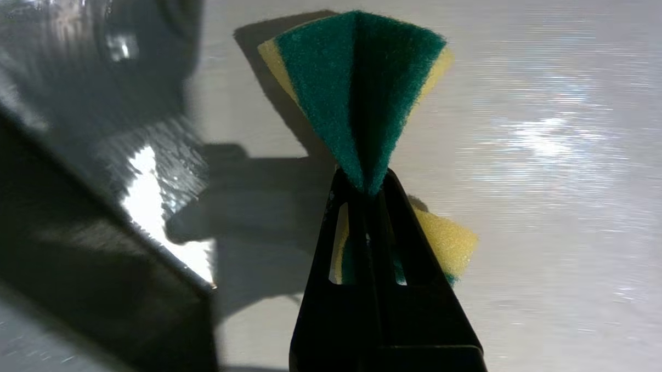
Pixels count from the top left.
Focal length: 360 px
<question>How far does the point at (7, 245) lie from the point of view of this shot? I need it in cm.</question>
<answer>23.1 cm</answer>
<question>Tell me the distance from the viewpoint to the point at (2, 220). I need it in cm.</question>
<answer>24.9 cm</answer>
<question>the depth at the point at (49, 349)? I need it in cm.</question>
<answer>20.5 cm</answer>
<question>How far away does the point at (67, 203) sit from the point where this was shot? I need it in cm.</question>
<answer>32.7 cm</answer>
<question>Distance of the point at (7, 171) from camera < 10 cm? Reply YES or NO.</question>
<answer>NO</answer>
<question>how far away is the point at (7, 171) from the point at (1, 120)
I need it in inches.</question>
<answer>2.7 in</answer>
